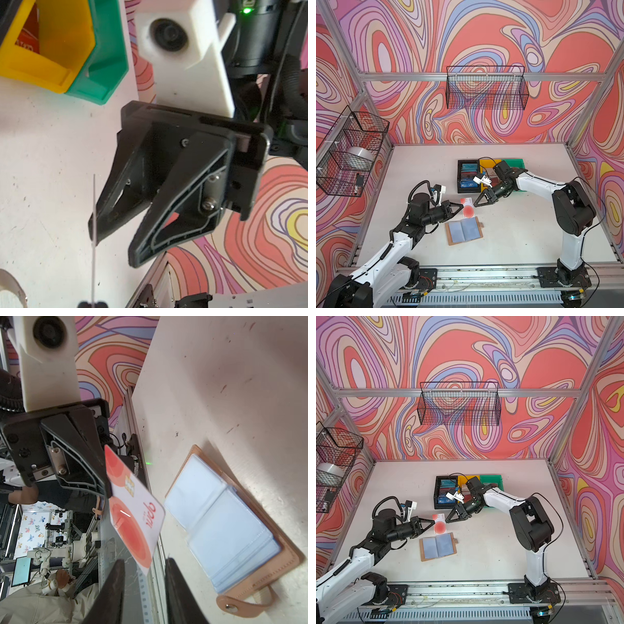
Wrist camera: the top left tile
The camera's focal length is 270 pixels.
* **the yellow bin at (x=56, y=10) range from camera:** 0.307 m
* **point (x=114, y=215) z-depth:** 0.170 m
* **Euclidean distance the yellow bin at (x=56, y=10) to point (x=93, y=73):** 0.128 m
* **camera range to point (x=134, y=243):** 0.138 m
* **farther object (point (x=93, y=73) | point (x=302, y=271)):** point (x=302, y=271)
* **more remote of point (x=32, y=69) and point (x=234, y=173):** point (x=32, y=69)
* **point-to-point distance point (x=302, y=271)–point (x=128, y=304):** 0.457 m
* **point (x=128, y=304) distance to camera:** 0.489 m
